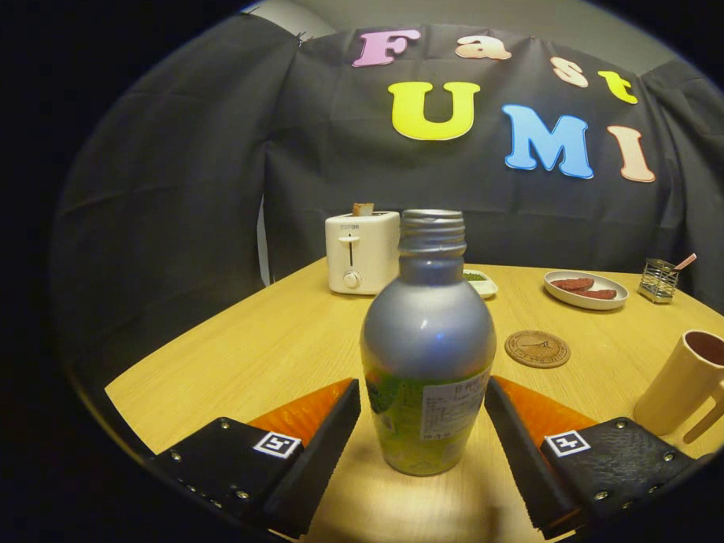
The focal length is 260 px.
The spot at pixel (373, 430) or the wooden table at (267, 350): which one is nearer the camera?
the spot at pixel (373, 430)
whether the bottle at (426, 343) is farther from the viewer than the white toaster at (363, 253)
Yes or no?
no
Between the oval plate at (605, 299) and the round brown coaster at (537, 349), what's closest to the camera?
the round brown coaster
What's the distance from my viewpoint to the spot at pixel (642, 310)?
10.4 inches
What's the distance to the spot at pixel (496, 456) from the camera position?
4.7 inches
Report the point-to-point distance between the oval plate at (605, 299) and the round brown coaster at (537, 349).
10.0 inches
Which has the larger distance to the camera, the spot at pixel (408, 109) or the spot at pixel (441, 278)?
the spot at pixel (408, 109)
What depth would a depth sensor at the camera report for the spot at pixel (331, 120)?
28.5 inches
